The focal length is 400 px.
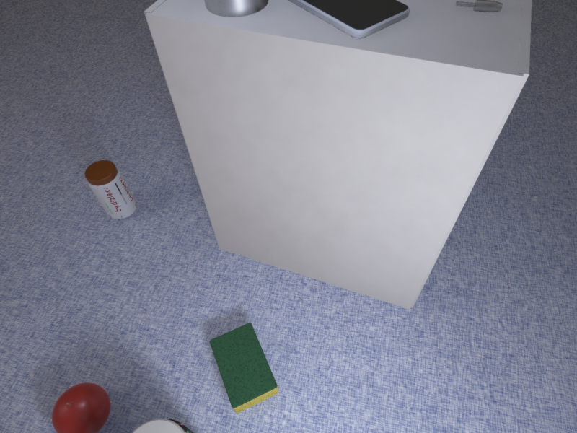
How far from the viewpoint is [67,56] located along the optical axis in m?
1.220

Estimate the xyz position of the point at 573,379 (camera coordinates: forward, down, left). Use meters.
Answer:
(0.604, 0.248, -0.434)

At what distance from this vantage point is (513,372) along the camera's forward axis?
61.4 cm

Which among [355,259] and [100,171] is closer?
[355,259]

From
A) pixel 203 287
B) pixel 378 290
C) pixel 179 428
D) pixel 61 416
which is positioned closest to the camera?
pixel 179 428

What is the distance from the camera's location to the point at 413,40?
0.364 m

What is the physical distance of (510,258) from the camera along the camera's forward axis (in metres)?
0.735

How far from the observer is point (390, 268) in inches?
23.92

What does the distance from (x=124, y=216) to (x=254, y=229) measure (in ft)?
1.036

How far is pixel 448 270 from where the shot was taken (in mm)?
724

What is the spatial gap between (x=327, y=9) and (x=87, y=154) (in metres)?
0.765

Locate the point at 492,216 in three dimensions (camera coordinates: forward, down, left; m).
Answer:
(0.796, -0.001, -0.410)

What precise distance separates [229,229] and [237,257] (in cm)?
8.1

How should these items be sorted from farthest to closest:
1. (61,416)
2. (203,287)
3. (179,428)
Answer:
(203,287)
(61,416)
(179,428)

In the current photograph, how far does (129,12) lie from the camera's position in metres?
1.381

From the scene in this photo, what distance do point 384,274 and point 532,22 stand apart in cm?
111.7

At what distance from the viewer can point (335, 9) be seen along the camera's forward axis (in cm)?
38.8

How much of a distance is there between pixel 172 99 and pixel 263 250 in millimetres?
313

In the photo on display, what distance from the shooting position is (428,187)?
454mm

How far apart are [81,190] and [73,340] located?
0.354 m

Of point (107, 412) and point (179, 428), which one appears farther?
point (107, 412)

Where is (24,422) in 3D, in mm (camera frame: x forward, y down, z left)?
(594, 308, 395)
